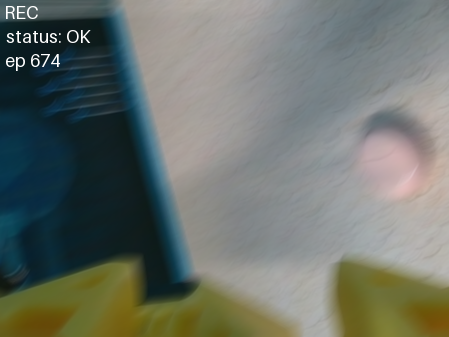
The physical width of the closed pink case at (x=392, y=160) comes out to 1.8 inches.
